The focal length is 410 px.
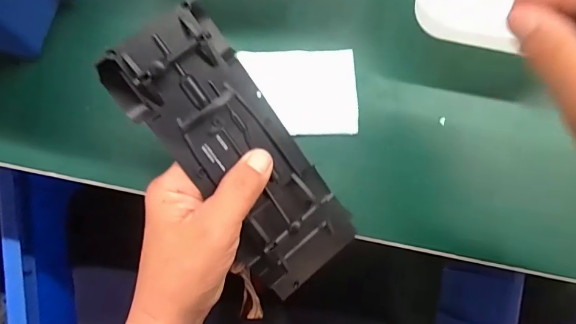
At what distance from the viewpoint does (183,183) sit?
0.795ft

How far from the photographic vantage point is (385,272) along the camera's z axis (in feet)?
1.81

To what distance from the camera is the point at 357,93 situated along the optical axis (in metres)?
0.34

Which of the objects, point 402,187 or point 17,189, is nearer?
point 402,187

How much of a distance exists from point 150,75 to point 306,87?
0.15m

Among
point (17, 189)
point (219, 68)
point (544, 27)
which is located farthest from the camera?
point (17, 189)

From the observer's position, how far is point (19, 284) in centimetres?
44.5

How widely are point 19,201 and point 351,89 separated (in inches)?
16.03

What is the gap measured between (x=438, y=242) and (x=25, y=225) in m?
0.46

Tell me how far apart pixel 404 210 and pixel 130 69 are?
238 mm

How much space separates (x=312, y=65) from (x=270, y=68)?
0.120 feet

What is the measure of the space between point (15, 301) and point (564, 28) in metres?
0.54

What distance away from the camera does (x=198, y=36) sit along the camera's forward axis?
9.13 inches

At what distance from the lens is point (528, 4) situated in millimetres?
210

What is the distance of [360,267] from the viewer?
1.766ft

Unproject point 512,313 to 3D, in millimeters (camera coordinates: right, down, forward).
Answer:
(420, 284, 792)

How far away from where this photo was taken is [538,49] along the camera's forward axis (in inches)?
8.12

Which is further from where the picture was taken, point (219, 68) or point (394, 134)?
point (394, 134)

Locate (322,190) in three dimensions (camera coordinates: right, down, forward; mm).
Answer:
(25, 21, 297)

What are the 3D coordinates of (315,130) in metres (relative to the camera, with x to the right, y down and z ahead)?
(0.021, -0.026, 0.329)

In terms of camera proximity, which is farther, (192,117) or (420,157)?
(420,157)

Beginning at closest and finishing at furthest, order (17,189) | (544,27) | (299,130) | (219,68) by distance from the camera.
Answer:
1. (544,27)
2. (219,68)
3. (299,130)
4. (17,189)

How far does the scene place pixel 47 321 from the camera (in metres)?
0.48
